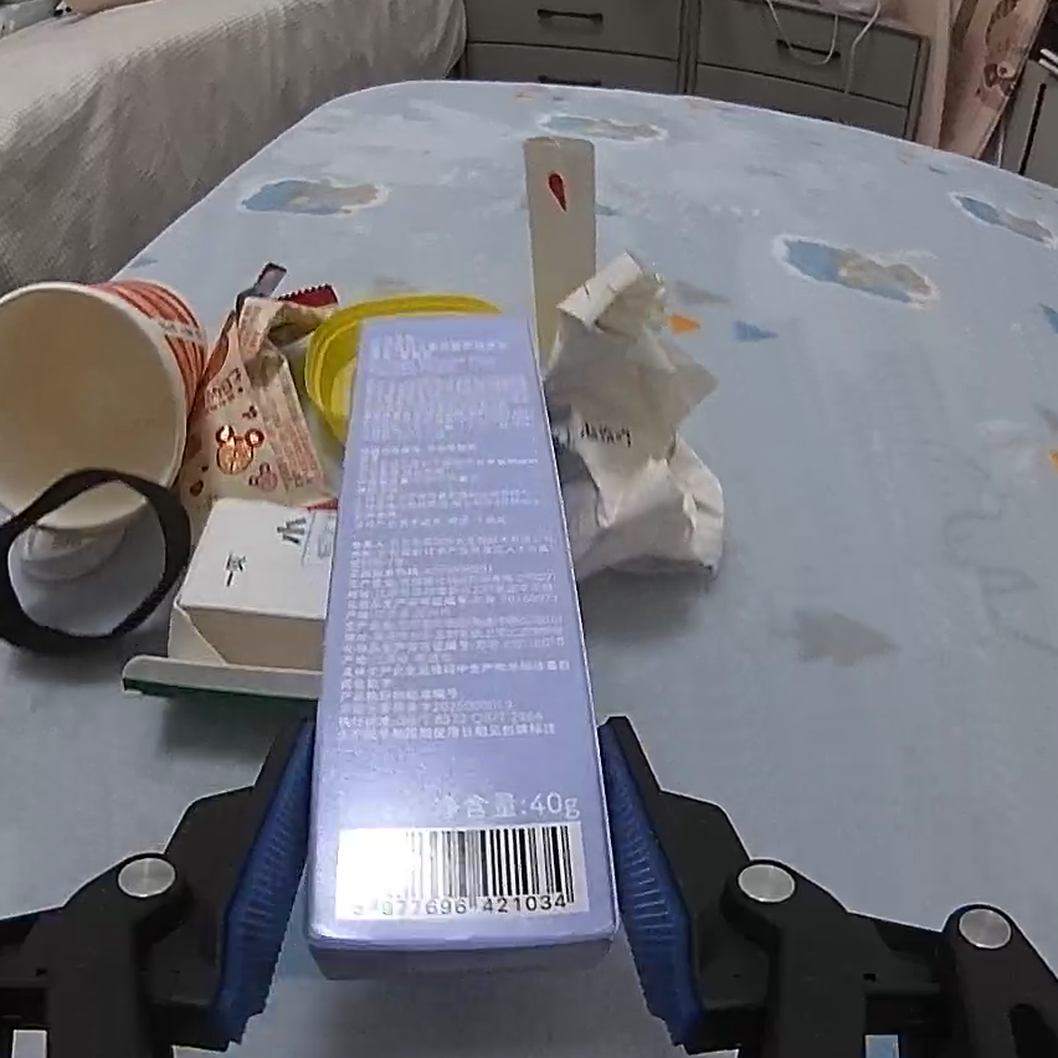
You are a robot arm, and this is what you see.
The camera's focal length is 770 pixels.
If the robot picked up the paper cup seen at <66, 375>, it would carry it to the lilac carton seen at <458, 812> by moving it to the right in the frame.
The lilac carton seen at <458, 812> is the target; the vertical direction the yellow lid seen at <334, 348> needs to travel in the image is down.
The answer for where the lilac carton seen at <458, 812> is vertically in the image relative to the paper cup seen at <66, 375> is down.
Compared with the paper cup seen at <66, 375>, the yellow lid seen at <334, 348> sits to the right in the photo.
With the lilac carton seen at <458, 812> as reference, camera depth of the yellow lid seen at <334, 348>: farther.
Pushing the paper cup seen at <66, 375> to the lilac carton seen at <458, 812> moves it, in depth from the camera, closer
